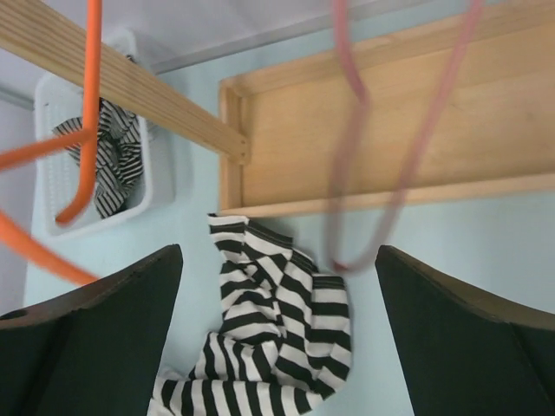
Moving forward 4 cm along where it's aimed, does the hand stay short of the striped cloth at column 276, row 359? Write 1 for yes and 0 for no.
1
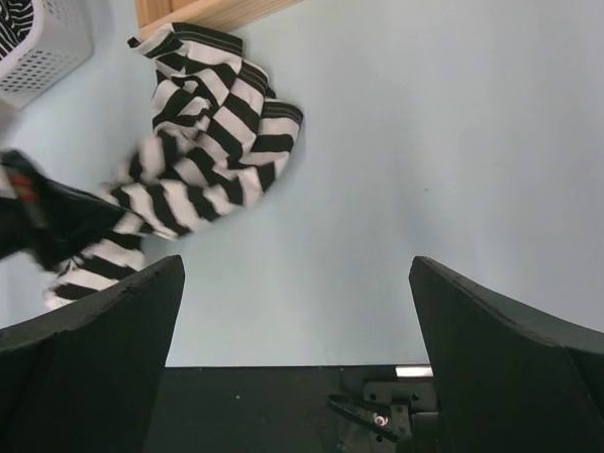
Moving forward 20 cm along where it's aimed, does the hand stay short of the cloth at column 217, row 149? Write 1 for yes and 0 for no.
1
